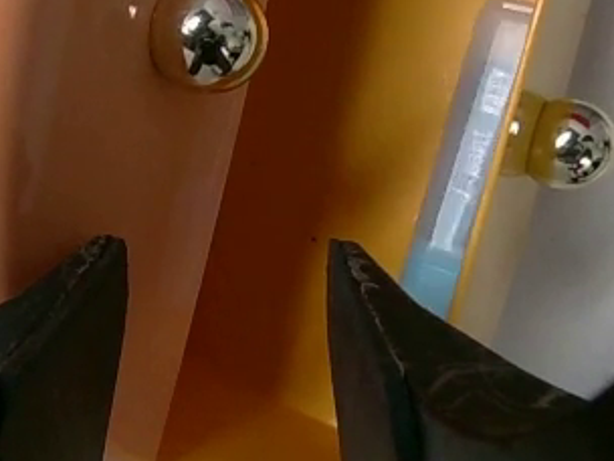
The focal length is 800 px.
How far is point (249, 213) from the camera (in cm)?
26.3
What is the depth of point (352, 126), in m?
0.252
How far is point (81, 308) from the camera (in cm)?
11.5
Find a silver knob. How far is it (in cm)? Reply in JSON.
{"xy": [207, 21], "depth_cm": 14.8}
